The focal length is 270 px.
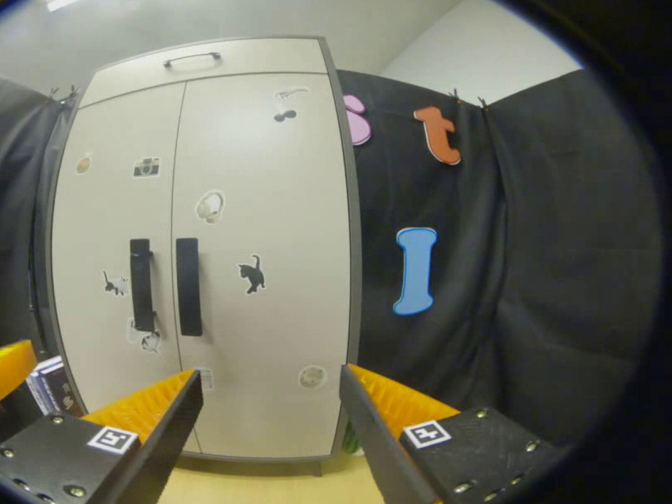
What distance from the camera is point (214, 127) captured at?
1.098 feet

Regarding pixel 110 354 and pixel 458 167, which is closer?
pixel 110 354

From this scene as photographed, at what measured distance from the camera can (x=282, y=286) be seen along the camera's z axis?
0.35 m

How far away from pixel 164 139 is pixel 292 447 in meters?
0.65

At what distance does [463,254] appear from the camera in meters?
0.83

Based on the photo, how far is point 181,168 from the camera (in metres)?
0.32

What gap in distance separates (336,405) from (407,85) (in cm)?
112.1

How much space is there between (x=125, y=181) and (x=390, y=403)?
44.8 cm

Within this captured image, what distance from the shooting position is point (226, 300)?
33.5 cm

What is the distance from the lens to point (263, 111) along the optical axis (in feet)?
1.15

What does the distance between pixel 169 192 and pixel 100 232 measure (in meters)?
0.14

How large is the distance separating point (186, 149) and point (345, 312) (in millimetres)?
360

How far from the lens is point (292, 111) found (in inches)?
14.21

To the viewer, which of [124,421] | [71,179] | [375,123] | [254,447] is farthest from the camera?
[375,123]

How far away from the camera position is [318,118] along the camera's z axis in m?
0.37

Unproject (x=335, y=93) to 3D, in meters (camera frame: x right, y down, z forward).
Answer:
(0.019, -0.302, 0.378)

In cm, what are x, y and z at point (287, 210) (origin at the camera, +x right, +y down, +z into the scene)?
(-6.4, -6.4, 35.4)

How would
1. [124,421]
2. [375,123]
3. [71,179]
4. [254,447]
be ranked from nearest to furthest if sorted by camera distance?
1. [124,421]
2. [71,179]
3. [254,447]
4. [375,123]

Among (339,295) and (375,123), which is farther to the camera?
(375,123)

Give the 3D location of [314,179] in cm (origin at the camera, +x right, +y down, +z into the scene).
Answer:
(-2.7, -11.5, 36.2)

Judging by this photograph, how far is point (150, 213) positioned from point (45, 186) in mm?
545

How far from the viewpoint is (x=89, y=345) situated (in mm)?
278
